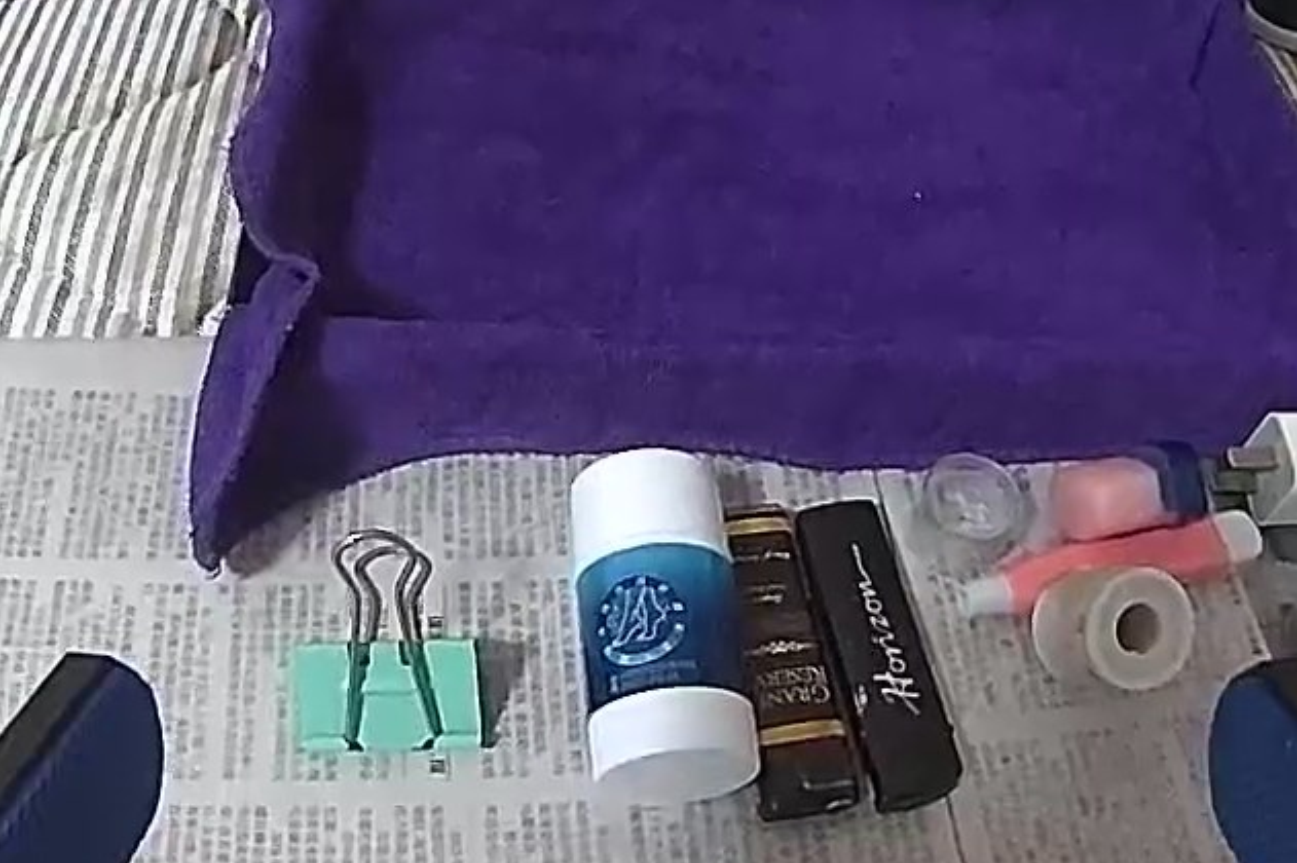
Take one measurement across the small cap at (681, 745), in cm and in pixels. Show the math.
Actual size ≈ 3.5 cm
Edges: (590, 755), (757, 738)
Size in the image = √((757 − 590)² + (755 − 738)²) = 168 px
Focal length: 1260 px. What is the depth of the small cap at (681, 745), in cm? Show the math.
Distance from the camera = focal length × actual size / size in the image = 1260 × 3.5 / 168 = 26.2 cm
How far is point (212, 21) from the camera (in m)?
0.436
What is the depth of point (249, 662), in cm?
27.9
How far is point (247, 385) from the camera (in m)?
0.282
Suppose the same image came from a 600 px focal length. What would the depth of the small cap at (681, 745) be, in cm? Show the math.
Distance from the camera = focal length × actual size / size in the image = 600 × 3.5 / 168 = 12.5 cm
